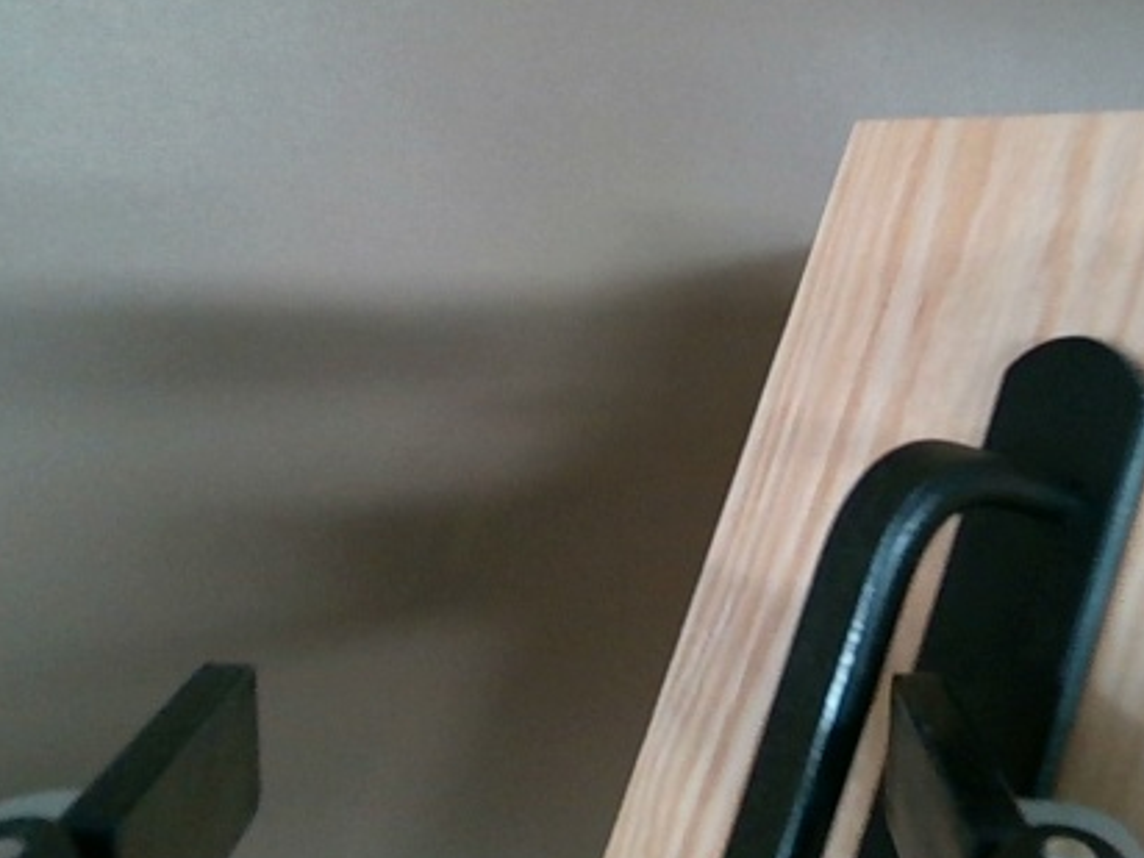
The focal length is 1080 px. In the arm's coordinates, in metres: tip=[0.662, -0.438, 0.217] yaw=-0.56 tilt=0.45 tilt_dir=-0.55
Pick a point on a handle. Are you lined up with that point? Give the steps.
Handle: pixel (859, 687)
Where the gripper would land: (315, 351)
Gap right in the picture: about 0.026 m
Gap up in the picture: about 0.003 m
Picture right, in the arm's axes = (cos(yaw), sin(yaw)) = (cos(-0.56), sin(-0.56)) = (0.847, -0.531)
Picture up, in the arm's axes = (-sin(yaw), cos(yaw)) = (0.531, 0.847)
Move = gap right * picture right + gap up * picture up = 0.026 * (0.847, -0.531) + 0.003 * (0.531, 0.847) = (0.024, -0.011) m
New position = tip + move = (0.662, -0.438) + (0.024, -0.011) = (0.686, -0.449) m
Distance to move = sqrt(0.024^2 + (-0.011)^2) = 0.026 m
Lined up (within 0.02 m)? 0.026 >= 0.02, so no
